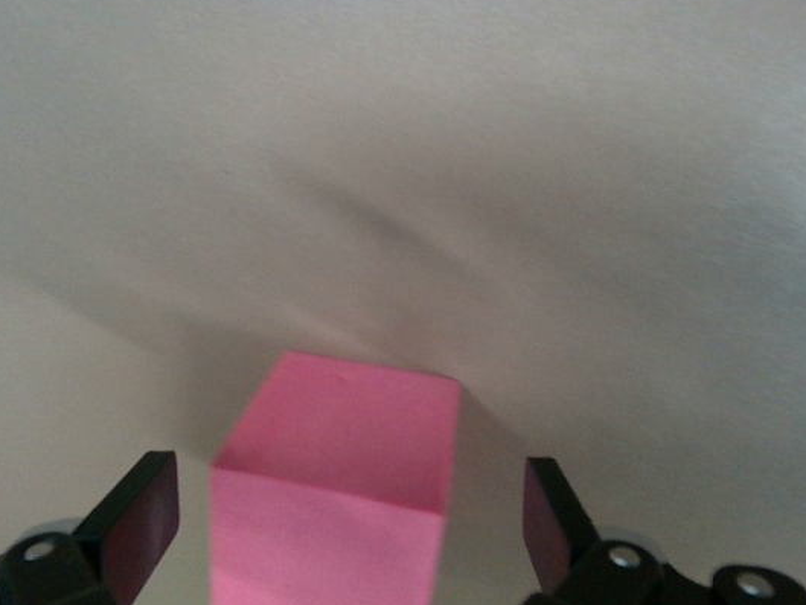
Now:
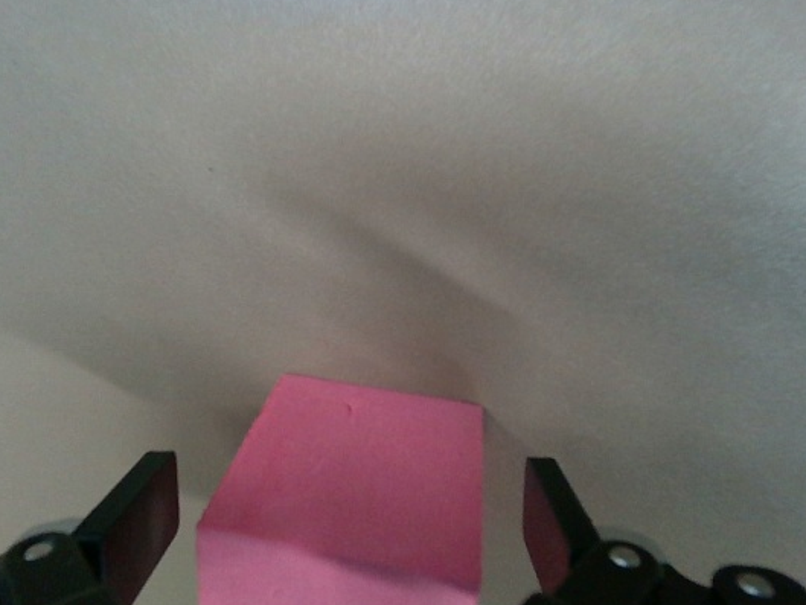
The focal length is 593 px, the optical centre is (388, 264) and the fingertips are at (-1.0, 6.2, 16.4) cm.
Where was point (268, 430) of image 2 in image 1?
[271, 394]
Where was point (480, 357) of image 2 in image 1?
[464, 338]
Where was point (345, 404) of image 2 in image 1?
[339, 377]
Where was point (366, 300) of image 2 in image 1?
[364, 282]
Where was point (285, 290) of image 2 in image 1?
[291, 270]
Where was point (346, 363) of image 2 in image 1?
[342, 340]
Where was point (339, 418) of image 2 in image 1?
[333, 388]
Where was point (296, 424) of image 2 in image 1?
[296, 391]
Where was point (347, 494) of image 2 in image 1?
[339, 447]
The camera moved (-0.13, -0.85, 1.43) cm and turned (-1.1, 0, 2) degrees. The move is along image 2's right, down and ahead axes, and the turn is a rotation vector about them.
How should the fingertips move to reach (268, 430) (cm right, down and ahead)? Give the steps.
Same point in image 1: (271, 394)
Lens distortion: small
Without the rotation = (271, 394) rotated by (1.1, 0, -2) degrees = (276, 386)
Parallax in y = 386 − 430 = -44 px
Pixels from centre = 386 − 264 = 122 px
Depth = (focal length × move down − pixels from centre × move ahead) / parallax = (593 × (-0.85) − 122 × 1.43) / (-44) = (-504.05 − 174.46) / (-44) = -678.51 / (-44) = 15.4 cm
Right of the camera = (x − centre x) × depth / focal length = (268 − 388) × 15.4 / 593 = -3.1 cm
Down from the camera = (y − centre y) × depth / focal length = (430 − 264) × 15.4 / 593 = 4.3 cm
Offset = (right, down, depth) − fingertips = (-3.1, 4.3, 15.4) − (-1.0, 6.2, 16.4) = (-2.1, -1.9, -1.0) cm
If I closed now, would that point be between the fingertips? no
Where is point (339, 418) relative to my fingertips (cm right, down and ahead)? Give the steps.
Same point in image 1: (333, 388)
Lens distortion: small
Without the rotation = (333, 388) rotated by (1.1, 0, -2) degrees = (337, 378)
Parallax in y = 378 − 418 = -40 px
Pixels from centre = 378 − 264 = 114 px
Depth = (focal length × move down − pixels from centre × move ahead) / parallax = (593 × (-0.85) − 114 × 1.43) / (-40) = (-504.05 − 163.02) / (-40) = -667.07 / (-40) = 16.7 cm
Right of the camera = (x − centre x) × depth / focal length = (339 − 388) × 16.7 / 593 = -1.4 cm
Down from the camera = (y − centre y) × depth / focal length = (418 − 264) × 16.7 / 593 = 4.3 cm
Offset = (right, down, depth) − fingertips = (-1.4, 4.3, 16.7) − (-1.0, 6.2, 16.4) = (-0.4, -1.9, 0.3) cm
If I closed now, would that point be between the fingertips? no
